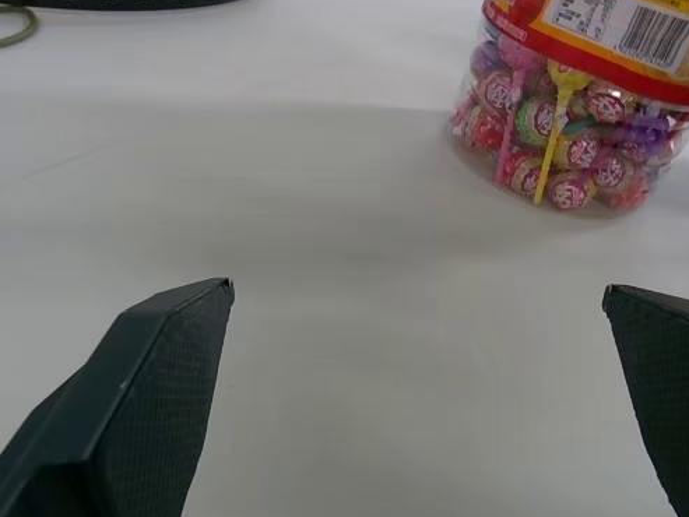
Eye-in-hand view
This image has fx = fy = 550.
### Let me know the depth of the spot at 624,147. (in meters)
about 0.257 meters

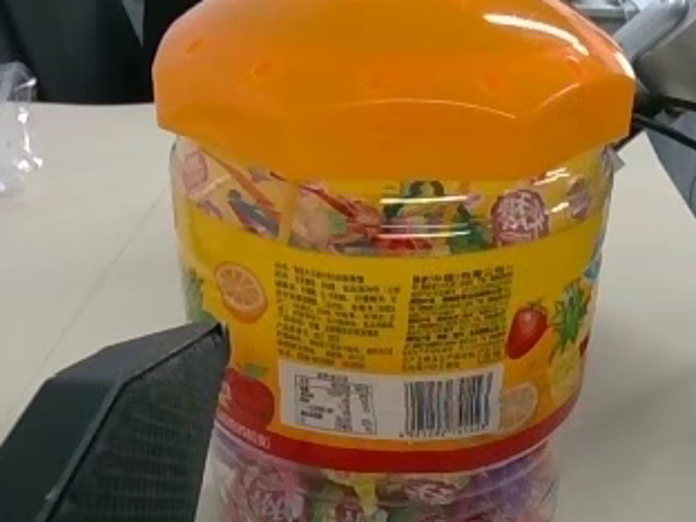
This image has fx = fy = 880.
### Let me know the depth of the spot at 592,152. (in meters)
about 0.232 meters

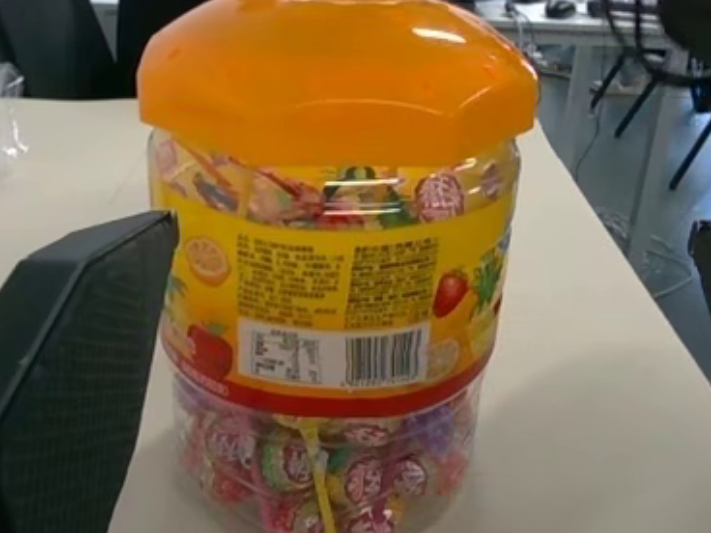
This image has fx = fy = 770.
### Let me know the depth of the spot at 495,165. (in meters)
about 0.241 meters

